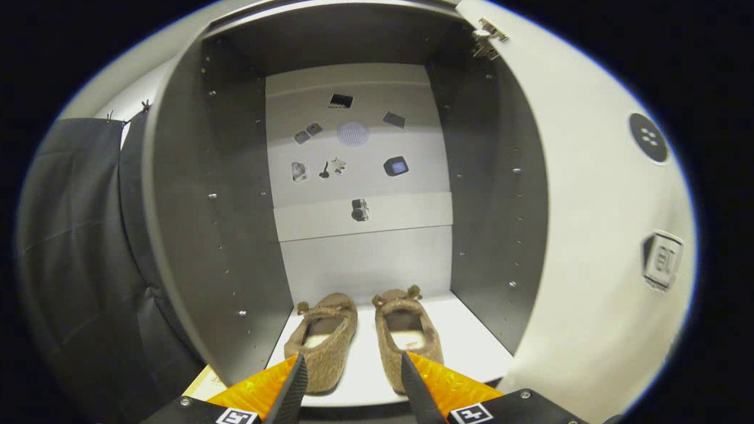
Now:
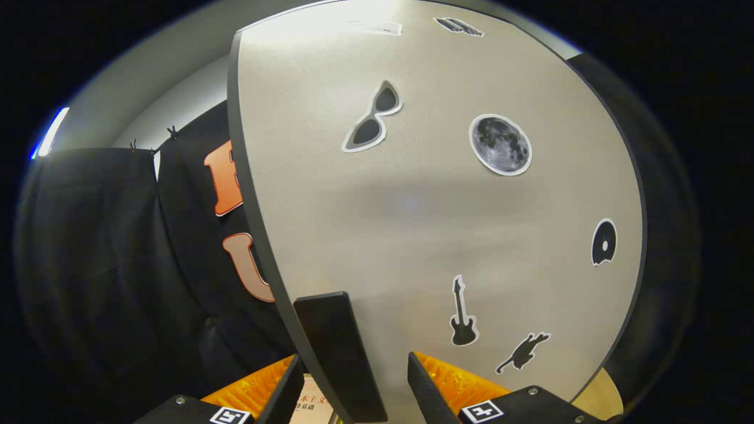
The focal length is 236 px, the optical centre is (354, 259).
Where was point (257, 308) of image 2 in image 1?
hidden
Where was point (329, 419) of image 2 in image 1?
hidden
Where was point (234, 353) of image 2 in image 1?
[169, 327]
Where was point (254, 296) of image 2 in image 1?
hidden
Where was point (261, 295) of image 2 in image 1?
hidden
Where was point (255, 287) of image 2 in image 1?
hidden
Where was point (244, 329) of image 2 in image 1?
hidden
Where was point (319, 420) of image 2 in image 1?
hidden
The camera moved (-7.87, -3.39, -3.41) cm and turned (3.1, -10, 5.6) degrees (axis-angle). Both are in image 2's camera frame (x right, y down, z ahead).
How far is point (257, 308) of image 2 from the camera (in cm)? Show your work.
Same point in image 1: hidden, so can't triangulate
Depth ~ 75.0 cm
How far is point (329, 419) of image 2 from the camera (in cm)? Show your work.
Same point in image 1: hidden, so can't triangulate
Depth ~ 41.7 cm
